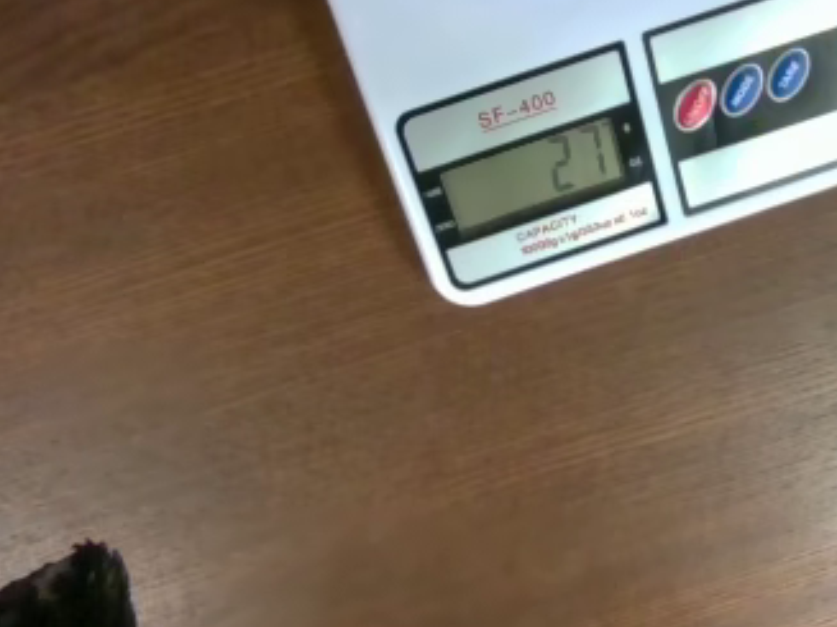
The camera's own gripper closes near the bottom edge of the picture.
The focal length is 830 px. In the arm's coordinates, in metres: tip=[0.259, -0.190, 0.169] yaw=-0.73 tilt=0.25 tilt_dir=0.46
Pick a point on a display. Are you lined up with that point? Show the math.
Display: at (559, 167)
Going straight down, the gripper lands at: (477, 305)
Offset right in the image ≈ 0.024 m
Offset up in the image ≈ 0.043 m
Image right, in the arm's axes = (cos(yaw), sin(yaw)) = (cos(-0.73), sin(-0.73)) = (0.745, -0.667)
Image up, in the arm's axes = (-sin(yaw), cos(yaw)) = (0.667, 0.745)
Move = offset right × image right + offset up × image up = 0.024 × (0.745, -0.667) + 0.043 × (0.667, 0.745) = (0.047, 0.016) m
Target = tip + move = (0.259, -0.190) + (0.047, 0.016) = (0.306, -0.174) m
Length of the move = √(0.047² + 0.016²) = 0.050 m
Lined up (within 0.02 m)? 0.050 ≥ 0.02, so no
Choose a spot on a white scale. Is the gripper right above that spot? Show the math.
White scale: at (620, 52)
Going straight down, the gripper lands at: (477, 305)
Offset right in the image ≈ 0.040 m
Offset up in the image ≈ 0.076 m
Image right, in the arm's axes = (cos(yaw), sin(yaw)) = (cos(-0.73), sin(-0.73)) = (0.745, -0.667)
Image up, in the arm's axes = (-sin(yaw), cos(yaw)) = (0.667, 0.745)
Move = offset right × image right + offset up × image up = 0.040 × (0.745, -0.667) + 0.076 × (0.667, 0.745) = (0.080, 0.030) m
Target = tip + move = (0.259, -0.190) + (0.080, 0.030) = (0.339, -0.160) m
Length of the move = √(0.080² + 0.030²) = 0.085 m
Lined up (within 0.02 m)? 0.085 ≥ 0.02, so no
